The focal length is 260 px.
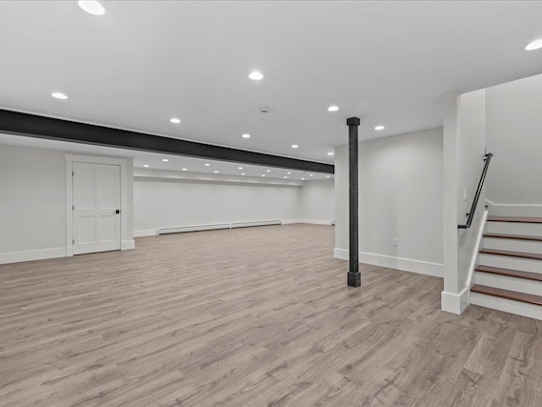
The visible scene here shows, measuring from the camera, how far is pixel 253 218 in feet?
44.3

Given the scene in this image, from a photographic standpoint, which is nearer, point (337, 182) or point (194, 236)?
point (337, 182)

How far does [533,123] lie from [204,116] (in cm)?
530

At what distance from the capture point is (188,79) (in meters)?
2.83

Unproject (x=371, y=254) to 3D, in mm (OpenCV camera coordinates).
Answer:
(2056, 1054, 5376)

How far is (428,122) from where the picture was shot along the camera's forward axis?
4.20 meters

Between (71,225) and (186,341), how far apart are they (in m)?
5.67

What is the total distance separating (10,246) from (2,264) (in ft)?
1.26

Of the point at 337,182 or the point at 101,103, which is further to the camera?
the point at 337,182

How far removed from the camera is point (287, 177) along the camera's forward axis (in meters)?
13.1

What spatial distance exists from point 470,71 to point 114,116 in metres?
4.59

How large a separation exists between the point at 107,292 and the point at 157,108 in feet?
8.94

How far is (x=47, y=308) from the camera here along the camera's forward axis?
330 cm

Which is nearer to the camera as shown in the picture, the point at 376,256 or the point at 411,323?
the point at 411,323

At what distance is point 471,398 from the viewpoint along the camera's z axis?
1705 millimetres

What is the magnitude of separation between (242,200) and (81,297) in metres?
9.52

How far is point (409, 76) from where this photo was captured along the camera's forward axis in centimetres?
270

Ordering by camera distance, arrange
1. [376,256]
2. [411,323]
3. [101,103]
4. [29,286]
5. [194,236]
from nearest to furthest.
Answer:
[411,323]
[101,103]
[29,286]
[376,256]
[194,236]

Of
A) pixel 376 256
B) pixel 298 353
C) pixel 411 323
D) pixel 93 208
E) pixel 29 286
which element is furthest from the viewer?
pixel 93 208

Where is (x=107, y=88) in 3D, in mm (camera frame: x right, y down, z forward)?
(-1857, -1310, 3041)

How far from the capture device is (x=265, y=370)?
2025 mm

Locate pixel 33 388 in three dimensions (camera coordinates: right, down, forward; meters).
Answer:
(-1.65, 1.28, 1.87)

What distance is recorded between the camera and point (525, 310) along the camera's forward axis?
287cm
